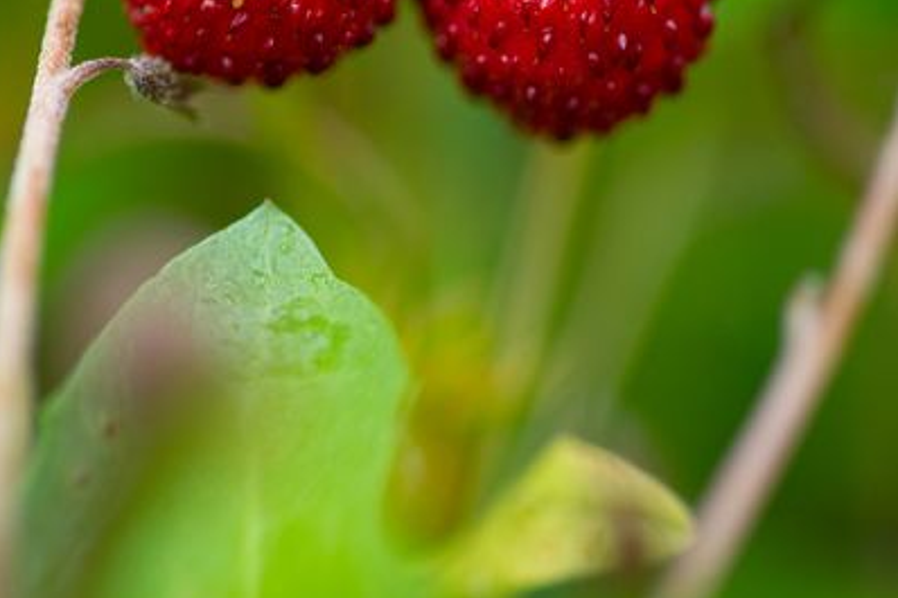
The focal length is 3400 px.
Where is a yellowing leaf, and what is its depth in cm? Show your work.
Pixel: (567, 524)
Edge pixels: (443, 563), (671, 493)
Apparent size = √((671 − 443)² + (563 − 493)²) = 239 px
Real size ≈ 1.0 cm
Depth = focal length × real size ÷ apparent size = 3400 × 1.0 ÷ 239 = 14.2 cm
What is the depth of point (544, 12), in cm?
14.0
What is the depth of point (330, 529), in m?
0.113
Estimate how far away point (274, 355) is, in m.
0.120
